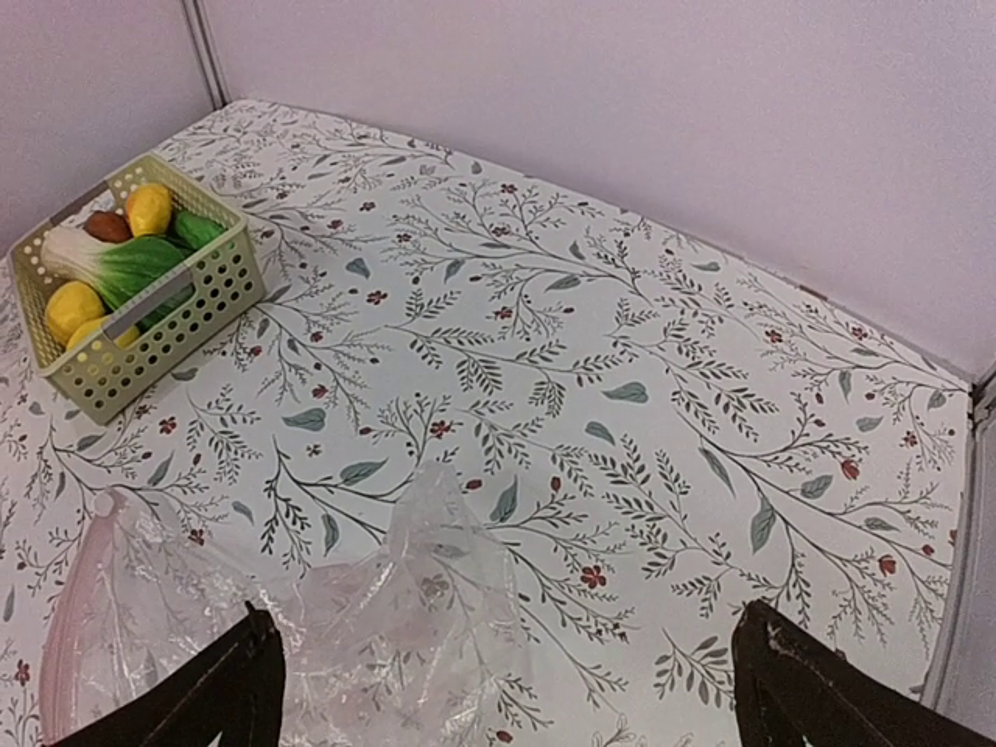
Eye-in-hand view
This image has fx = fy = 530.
Relative to my fingertips, how far to the side is the basket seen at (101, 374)? Measure in inches.
Answer:
left by 12.1
If the hand keeps moving straight where it points, how far until the fingertips are level with the basket? Measure in inches.
Answer:
9.3
